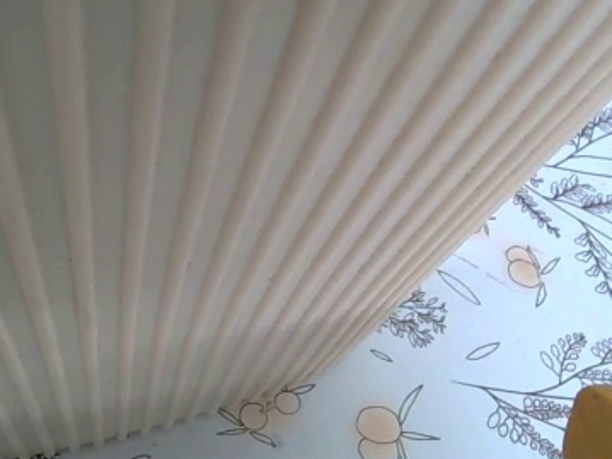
point [149, 214] depth estimate (cm): 8
point [43, 307] depth estimate (cm): 9
point [280, 287] depth estimate (cm): 11
